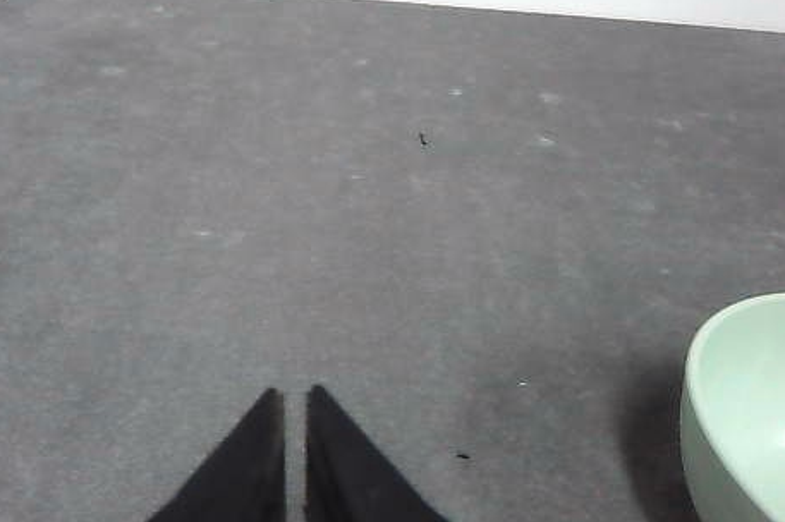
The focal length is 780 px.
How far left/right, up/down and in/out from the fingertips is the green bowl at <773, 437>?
Right by 16.2 cm; down by 9.1 cm; forward by 12.0 cm
